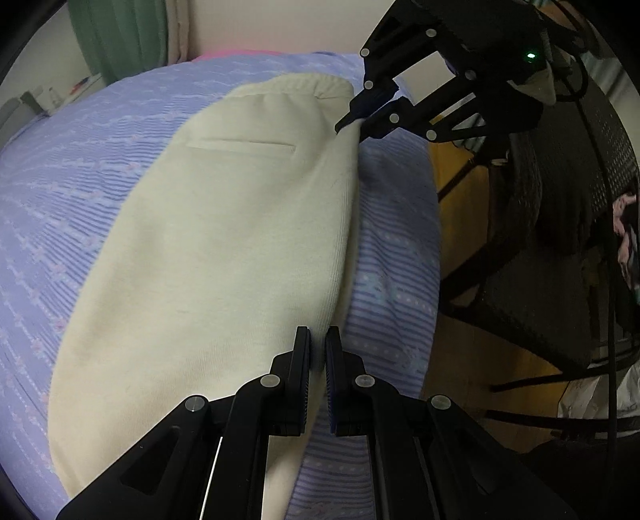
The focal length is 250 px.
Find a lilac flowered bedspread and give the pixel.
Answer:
(60, 192)

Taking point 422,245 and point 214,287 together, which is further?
point 422,245

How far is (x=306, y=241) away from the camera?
0.169 metres

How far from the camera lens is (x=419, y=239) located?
236 mm

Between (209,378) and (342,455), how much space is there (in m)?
0.117

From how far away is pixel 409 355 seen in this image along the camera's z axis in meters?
0.195

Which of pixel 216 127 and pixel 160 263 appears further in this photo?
pixel 216 127

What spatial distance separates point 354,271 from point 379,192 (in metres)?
0.099

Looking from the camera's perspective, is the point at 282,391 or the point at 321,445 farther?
the point at 321,445

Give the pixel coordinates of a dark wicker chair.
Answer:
(533, 303)

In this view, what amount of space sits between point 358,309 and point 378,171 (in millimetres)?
157

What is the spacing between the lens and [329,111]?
0.802 ft

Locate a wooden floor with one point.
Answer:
(464, 332)

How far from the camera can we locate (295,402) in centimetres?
7.3

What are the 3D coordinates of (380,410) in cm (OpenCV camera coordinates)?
(1.9, 4.1, 6.3)

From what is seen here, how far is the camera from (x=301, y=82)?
277mm

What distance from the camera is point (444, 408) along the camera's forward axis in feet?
0.202

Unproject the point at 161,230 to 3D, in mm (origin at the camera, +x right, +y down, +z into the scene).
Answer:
(-142, -37, 187)

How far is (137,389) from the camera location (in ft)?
0.434

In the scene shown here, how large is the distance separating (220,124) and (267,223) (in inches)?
5.82
